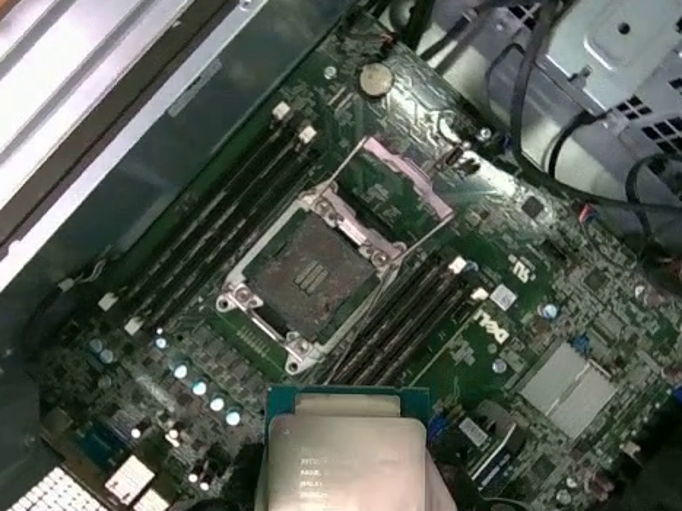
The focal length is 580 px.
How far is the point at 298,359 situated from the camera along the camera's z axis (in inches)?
13.55

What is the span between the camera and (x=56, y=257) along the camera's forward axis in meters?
0.253

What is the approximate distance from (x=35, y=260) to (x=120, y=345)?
0.504 ft

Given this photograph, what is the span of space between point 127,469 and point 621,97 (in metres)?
0.317

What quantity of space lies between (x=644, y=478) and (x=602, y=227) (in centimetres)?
14.5

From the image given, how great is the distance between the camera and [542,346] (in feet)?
1.180

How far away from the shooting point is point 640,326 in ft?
1.195

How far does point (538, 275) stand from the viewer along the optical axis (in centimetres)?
35.9

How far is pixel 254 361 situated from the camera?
34.7cm

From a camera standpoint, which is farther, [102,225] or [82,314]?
[82,314]

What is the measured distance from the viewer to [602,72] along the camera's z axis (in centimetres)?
27.6

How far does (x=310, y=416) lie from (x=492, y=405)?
192 millimetres

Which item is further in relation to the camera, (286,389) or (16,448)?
(16,448)

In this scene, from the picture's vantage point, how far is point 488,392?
0.357 metres

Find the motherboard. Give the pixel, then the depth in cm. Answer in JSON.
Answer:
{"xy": [549, 304], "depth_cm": 35.4}

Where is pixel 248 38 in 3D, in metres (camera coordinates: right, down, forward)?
(-0.034, -0.080, 0.209)

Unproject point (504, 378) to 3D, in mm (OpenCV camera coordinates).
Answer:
(99, 75, 358)

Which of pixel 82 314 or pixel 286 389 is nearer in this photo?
pixel 286 389
